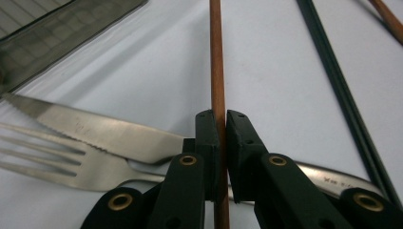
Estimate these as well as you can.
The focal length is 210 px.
<question>What distance is the knife at column 99, row 130 from the camera at? A rough figure will do. Tell me briefly.</question>
<answer>Approximately 5 inches.</answer>
<question>How far from the camera would you say the point at column 225, row 191 is? A rough figure will do. Answer in a sentence.</question>
<answer>The depth is 3 inches.</answer>
<question>nearer the camera? the point at column 24, row 30 or the wooden chopstick at column 217, row 62
Answer in a sentence.</question>
<answer>The wooden chopstick at column 217, row 62 is the nearer one.</answer>
<question>Going by depth from the camera, is the point at column 167, row 20 the nearer one relative to the point at column 16, row 157? Write 1 for yes and 0 for no.</question>
<answer>0</answer>
<question>Give me the depth of the point at column 119, row 140. A rough figure will do. Tell me briefly.</question>
<answer>5 inches.</answer>
<question>Give me the depth of the point at column 34, row 142. A rough figure will do. Tell me briefly.</question>
<answer>Depth: 5 inches.</answer>
